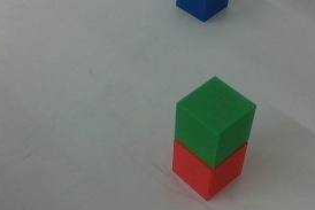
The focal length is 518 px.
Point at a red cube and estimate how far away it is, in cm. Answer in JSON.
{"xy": [207, 169], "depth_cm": 47.2}
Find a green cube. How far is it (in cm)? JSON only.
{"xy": [213, 119], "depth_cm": 44.1}
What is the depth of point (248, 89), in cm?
60.9
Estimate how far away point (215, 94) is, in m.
0.46
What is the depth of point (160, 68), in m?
0.62
